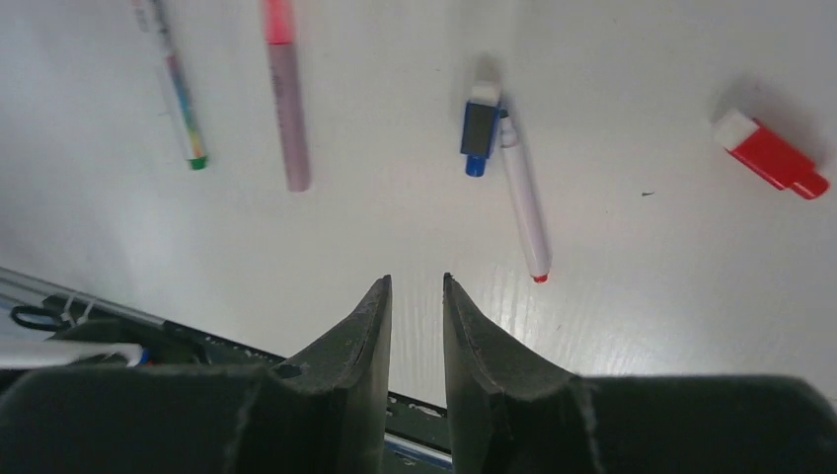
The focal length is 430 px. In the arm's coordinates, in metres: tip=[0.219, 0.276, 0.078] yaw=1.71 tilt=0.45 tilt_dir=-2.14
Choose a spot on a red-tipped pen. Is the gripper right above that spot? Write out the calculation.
Red-tipped pen: at (523, 202)
Going straight down, the gripper lands at: (470, 190)
Error right in the picture ~ 0.026 m
Error up in the picture ~ 0.000 m
Picture right, in the arm's axes = (cos(yaw), sin(yaw)) = (cos(1.71), sin(1.71)) = (-0.139, 0.990)
Picture up, in the arm's axes = (-sin(yaw), cos(yaw)) = (-0.990, -0.139)
Move = error right * picture right + error up * picture up = 0.026 * (-0.139, 0.990) + 0.000 * (-0.990, -0.139) = (-0.004, 0.026) m
New position = tip + move = (0.219, 0.276) + (-0.004, 0.026) = (0.215, 0.302) m
Length of the move = sqrt((-0.004)**2 + 0.026**2) = 0.026 m
Lined up (within 0.02 m)? 0.026 >= 0.02, so no
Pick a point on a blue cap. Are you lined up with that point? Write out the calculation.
Blue cap: at (481, 129)
Going straight down, the gripper lands at: (470, 190)
Error right in the picture ~ 0.005 m
Error up in the picture ~ 0.035 m
Picture right, in the arm's axes = (cos(yaw), sin(yaw)) = (cos(1.71), sin(1.71)) = (-0.139, 0.990)
Picture up, in the arm's axes = (-sin(yaw), cos(yaw)) = (-0.990, -0.139)
Move = error right * picture right + error up * picture up = 0.005 * (-0.139, 0.990) + 0.035 * (-0.990, -0.139) = (-0.035, 0.000) m
New position = tip + move = (0.219, 0.276) + (-0.035, 0.000) = (0.184, 0.276) m
Length of the move = sqrt((-0.035)**2 + 0.000**2) = 0.035 m
Lined up (within 0.02 m)? 0.035 >= 0.02, so no
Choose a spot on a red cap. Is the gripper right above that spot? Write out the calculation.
Red cap: at (773, 157)
Going straight down, the gripper lands at: (470, 190)
Error right in the picture ~ 0.109 m
Error up in the picture ~ 0.039 m
Picture right, in the arm's axes = (cos(yaw), sin(yaw)) = (cos(1.71), sin(1.71)) = (-0.139, 0.990)
Picture up, in the arm's axes = (-sin(yaw), cos(yaw)) = (-0.990, -0.139)
Move = error right * picture right + error up * picture up = 0.109 * (-0.139, 0.990) + 0.039 * (-0.990, -0.139) = (-0.054, 0.102) m
New position = tip + move = (0.219, 0.276) + (-0.054, 0.102) = (0.165, 0.378) m
Length of the move = sqrt((-0.054)**2 + 0.102**2) = 0.115 m
Lined up (within 0.02 m)? 0.115 >= 0.02, so no
